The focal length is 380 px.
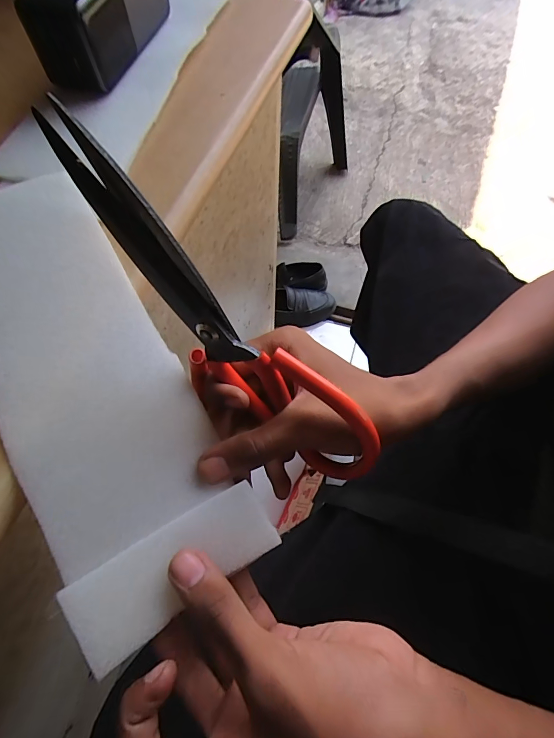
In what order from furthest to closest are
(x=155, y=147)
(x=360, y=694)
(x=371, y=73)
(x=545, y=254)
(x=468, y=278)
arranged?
(x=371, y=73)
(x=545, y=254)
(x=468, y=278)
(x=155, y=147)
(x=360, y=694)

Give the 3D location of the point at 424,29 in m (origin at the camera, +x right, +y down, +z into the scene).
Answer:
(0.821, -1.893, 2.114)

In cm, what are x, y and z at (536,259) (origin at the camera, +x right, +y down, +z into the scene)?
(88.4, -37.4, 129.3)

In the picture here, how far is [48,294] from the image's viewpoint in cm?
21.3

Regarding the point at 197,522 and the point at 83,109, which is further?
the point at 83,109

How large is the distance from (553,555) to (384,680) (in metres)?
0.19

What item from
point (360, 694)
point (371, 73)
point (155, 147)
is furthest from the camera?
point (371, 73)

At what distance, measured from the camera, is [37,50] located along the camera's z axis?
273mm

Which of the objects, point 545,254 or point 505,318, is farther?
point 545,254

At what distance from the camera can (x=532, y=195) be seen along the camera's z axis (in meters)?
1.43

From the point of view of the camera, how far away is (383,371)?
1.554 ft

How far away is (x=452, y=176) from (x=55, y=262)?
64.12 inches

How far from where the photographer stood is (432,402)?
0.22 metres

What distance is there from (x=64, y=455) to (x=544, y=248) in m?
1.59

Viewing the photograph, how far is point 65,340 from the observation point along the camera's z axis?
0.20 meters

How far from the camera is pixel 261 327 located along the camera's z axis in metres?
0.75

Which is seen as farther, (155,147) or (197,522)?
(155,147)

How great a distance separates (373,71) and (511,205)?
104.8 cm

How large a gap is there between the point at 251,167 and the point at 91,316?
0.28 meters

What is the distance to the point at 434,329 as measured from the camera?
0.47 meters

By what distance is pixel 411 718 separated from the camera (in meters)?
0.14

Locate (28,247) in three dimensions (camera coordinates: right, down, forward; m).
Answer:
(-0.146, -0.071, 0.222)

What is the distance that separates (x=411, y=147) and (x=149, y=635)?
5.859 feet
